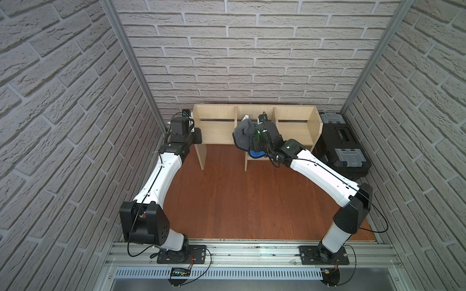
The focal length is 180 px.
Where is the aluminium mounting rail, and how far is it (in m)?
(126, 254), 0.404 m
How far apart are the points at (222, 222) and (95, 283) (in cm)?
53.4
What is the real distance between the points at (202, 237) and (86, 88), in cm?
74.8
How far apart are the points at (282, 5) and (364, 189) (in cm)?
75.3
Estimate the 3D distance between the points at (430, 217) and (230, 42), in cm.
105.5
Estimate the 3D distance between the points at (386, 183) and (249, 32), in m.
0.932
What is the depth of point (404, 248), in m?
0.726
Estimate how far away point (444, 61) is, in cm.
57.5
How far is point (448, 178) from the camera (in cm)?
56.5
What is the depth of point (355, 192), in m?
0.452
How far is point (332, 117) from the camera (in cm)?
106.3
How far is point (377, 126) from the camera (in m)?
0.864
